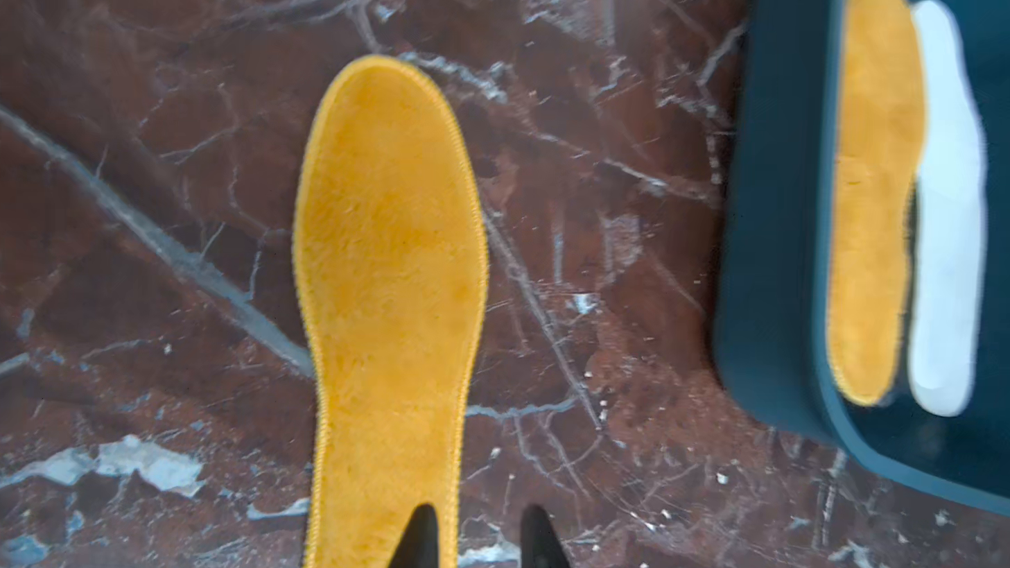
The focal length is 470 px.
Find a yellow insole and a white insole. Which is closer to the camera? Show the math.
Yellow insole: pixel (389, 227), depth ≈ 19.2 cm
White insole: pixel (953, 167), depth ≈ 28.8 cm
Depths: 19.2 < 28.8
Closer: yellow insole
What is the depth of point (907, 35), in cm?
27.6
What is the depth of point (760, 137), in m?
0.250
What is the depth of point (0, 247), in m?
0.147
